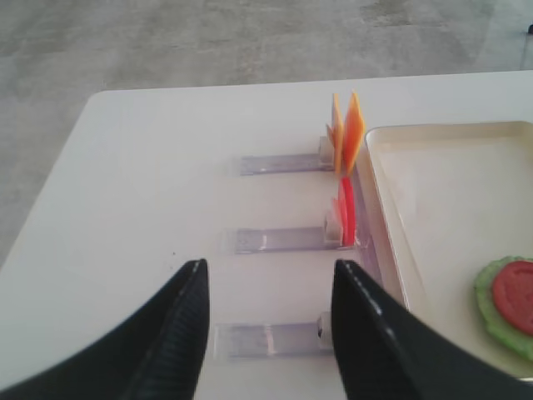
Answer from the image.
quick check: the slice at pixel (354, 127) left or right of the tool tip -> right
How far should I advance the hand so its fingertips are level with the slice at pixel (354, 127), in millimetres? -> 404 mm
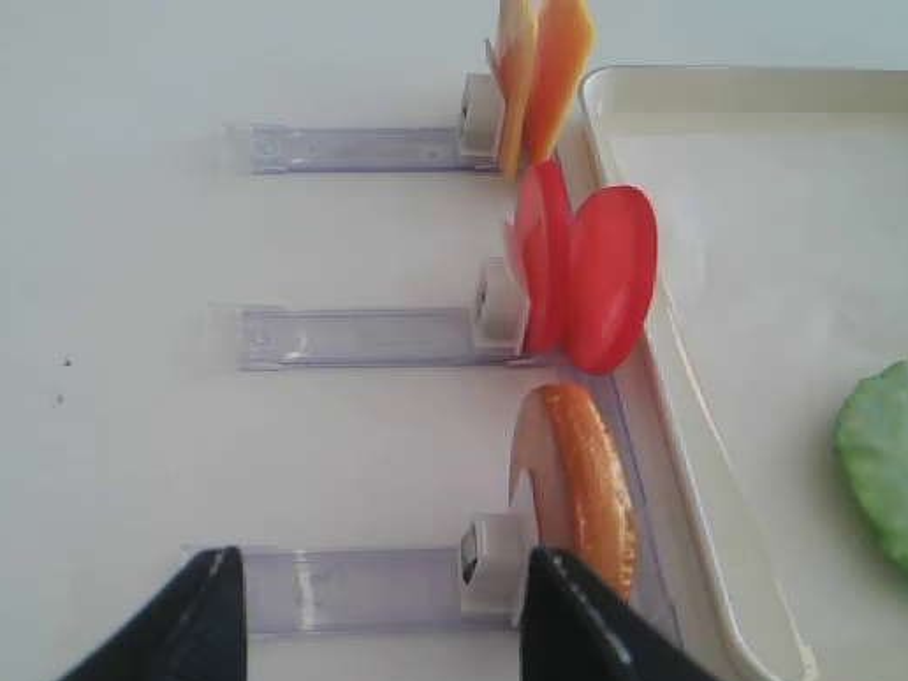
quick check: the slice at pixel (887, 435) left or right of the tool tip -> right
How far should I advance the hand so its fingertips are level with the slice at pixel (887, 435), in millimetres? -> 217 mm
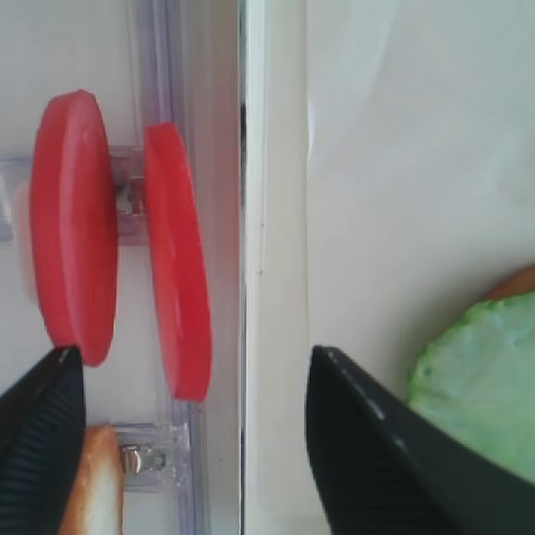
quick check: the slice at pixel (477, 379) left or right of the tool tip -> right
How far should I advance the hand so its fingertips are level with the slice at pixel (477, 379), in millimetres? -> 77 mm
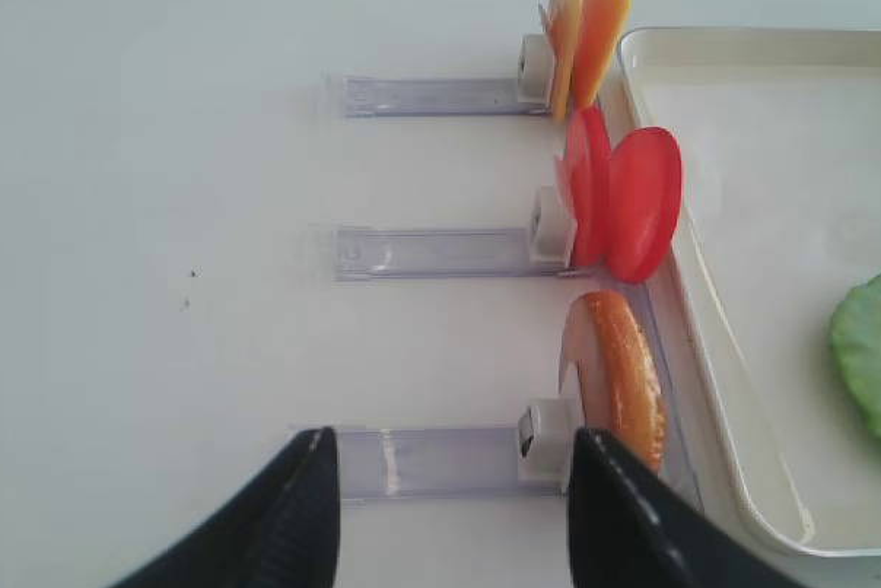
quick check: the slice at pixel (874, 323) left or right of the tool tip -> right
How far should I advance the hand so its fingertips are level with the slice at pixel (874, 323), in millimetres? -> 222 mm
